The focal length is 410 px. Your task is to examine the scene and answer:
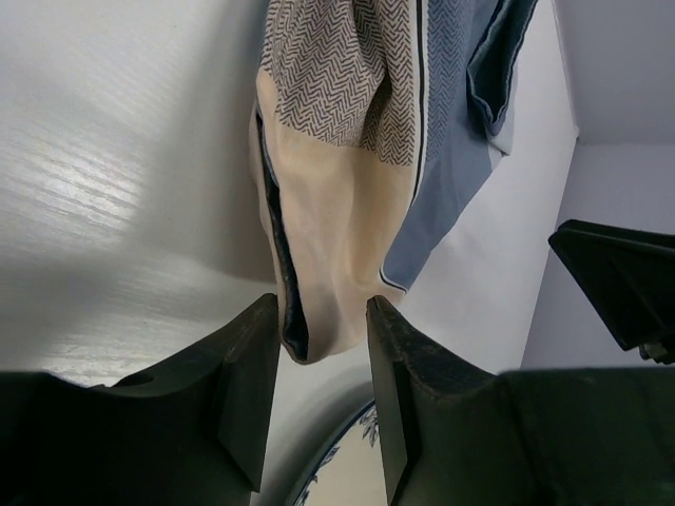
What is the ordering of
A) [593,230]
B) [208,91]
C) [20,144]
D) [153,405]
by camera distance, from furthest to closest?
[593,230] > [208,91] > [20,144] > [153,405]

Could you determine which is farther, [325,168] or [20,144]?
[325,168]

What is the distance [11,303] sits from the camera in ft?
0.393

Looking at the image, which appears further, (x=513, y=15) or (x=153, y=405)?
(x=513, y=15)

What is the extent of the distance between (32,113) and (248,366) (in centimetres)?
9.5

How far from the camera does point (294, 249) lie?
15.9cm

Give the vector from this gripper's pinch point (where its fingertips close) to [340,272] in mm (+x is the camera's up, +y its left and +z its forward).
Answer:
(9, -6, 64)

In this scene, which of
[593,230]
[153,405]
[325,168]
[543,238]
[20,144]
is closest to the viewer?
[153,405]

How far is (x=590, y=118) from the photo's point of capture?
28.83 inches

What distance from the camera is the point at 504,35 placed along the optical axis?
0.314 metres

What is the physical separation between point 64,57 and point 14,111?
0.022 meters

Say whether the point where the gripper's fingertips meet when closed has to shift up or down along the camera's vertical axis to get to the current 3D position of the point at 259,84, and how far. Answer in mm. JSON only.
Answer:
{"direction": "up", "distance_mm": 79}

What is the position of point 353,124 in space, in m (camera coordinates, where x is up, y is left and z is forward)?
(0.065, -0.006, 0.199)

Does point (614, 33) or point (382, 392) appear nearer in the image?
point (382, 392)

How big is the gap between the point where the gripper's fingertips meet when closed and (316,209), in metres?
0.062

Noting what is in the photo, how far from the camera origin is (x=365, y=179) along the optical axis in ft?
0.719

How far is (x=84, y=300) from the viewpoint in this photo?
0.136 meters

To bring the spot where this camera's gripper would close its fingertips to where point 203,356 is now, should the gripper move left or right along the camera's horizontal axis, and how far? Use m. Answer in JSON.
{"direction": "left", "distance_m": 0.024}

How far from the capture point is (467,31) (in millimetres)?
191

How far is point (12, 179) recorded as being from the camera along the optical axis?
115 millimetres

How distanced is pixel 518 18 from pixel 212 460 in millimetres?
357

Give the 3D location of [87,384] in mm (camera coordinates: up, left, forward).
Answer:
(-43, 87, 141)

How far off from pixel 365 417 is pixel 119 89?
239 mm

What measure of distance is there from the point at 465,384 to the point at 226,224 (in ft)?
0.425

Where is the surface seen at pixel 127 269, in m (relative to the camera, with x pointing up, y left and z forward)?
(-0.004, 0.075, 0.144)

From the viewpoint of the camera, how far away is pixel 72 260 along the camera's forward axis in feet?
0.428

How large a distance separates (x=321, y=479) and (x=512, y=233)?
387 mm
